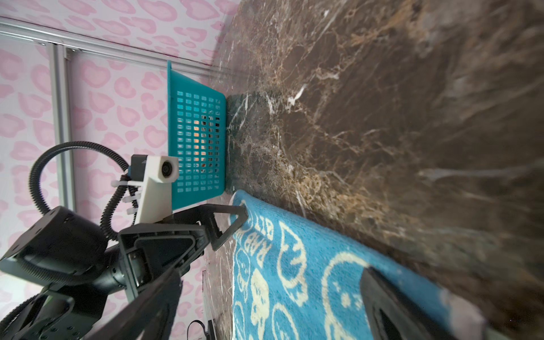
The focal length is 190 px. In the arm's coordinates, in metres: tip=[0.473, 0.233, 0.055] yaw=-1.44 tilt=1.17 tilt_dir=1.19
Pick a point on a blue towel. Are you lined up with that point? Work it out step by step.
Blue towel: pixel (299, 265)
Spot straight below the gripper: (334, 260)
Gap right in the picture ≈ -0.034 m
Gap up in the picture ≈ -0.017 m
Picture right, in the arm's axes = (cos(yaw), sin(yaw)) = (cos(-1.44), sin(-1.44)) = (0.130, -0.991)
Picture up, in the arm's axes = (-sin(yaw), cos(yaw)) = (0.991, 0.130)
Move = gap right × picture right + gap up × picture up = -0.034 × (0.130, -0.991) + (-0.017) × (0.991, 0.130) = (-0.021, 0.031) m
New position = tip + move = (0.473, 0.233) + (-0.021, 0.031) = (0.452, 0.264) m
Length of the move = √((-0.021)² + 0.031²) = 0.037 m
Lined up (within 0.02 m)? 0.037 ≥ 0.02, so no
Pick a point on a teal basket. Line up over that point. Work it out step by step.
Teal basket: pixel (197, 105)
Spot straight below the gripper: (334, 260)
Gap right in the picture ≈ -0.283 m
Gap up in the picture ≈ 0.161 m
Picture right, in the arm's axes = (cos(yaw), sin(yaw)) = (cos(-1.44), sin(-1.44)) = (0.130, -0.991)
Picture up, in the arm's axes = (-sin(yaw), cos(yaw)) = (0.991, 0.130)
Move = gap right × picture right + gap up × picture up = -0.283 × (0.130, -0.991) + 0.161 × (0.991, 0.130) = (0.123, 0.301) m
New position = tip + move = (0.473, 0.233) + (0.123, 0.301) = (0.596, 0.534) m
Length of the move = √(0.123² + 0.301²) = 0.325 m
Lined up already (within 0.02 m)? 0.325 ≥ 0.02, so no
